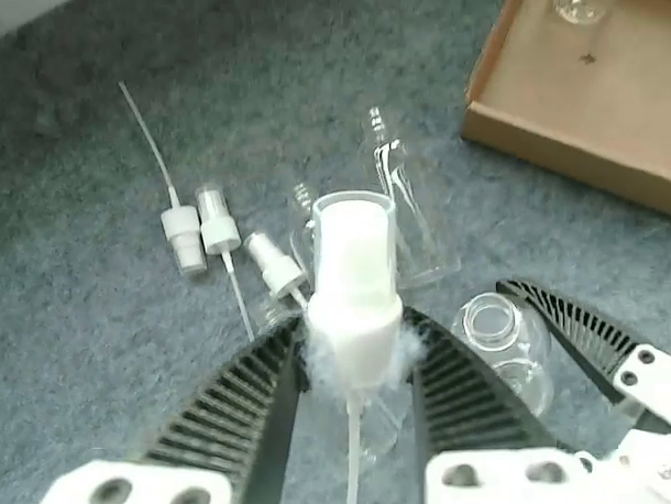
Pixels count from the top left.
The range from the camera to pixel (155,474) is 76 millimeters.
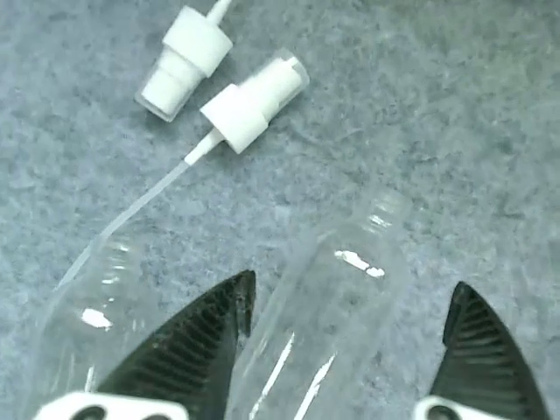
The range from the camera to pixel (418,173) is 164 millimeters.
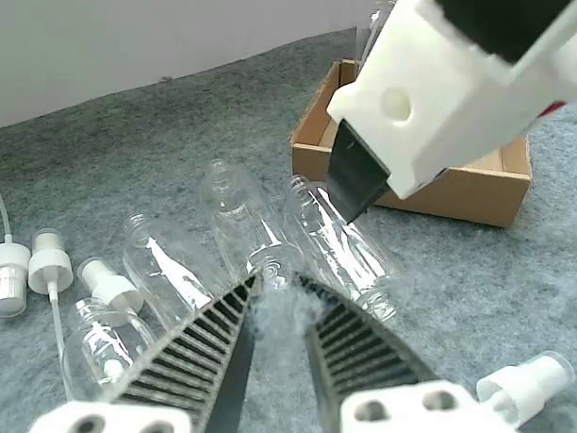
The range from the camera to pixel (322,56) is 503 millimeters.
